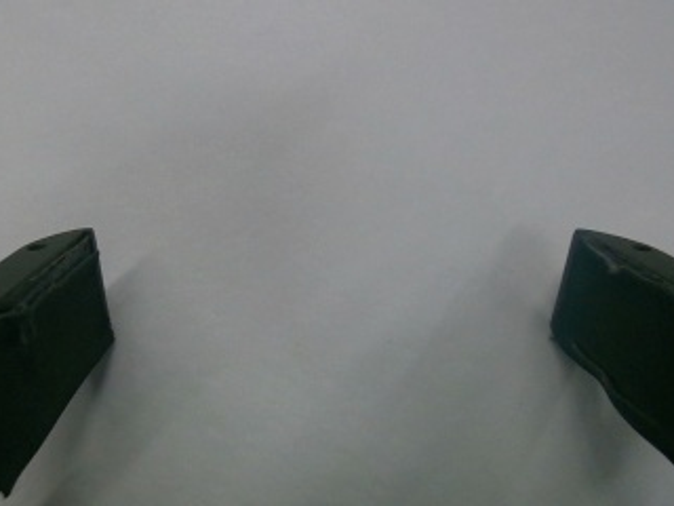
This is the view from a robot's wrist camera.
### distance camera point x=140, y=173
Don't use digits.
Eleven centimetres.

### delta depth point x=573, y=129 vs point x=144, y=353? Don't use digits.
Three centimetres.

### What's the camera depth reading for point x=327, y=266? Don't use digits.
Ten centimetres.

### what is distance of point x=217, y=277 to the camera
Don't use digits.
Ten centimetres.

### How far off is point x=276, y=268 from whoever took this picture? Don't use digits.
Ten centimetres.

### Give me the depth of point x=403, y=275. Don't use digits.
Ten centimetres.

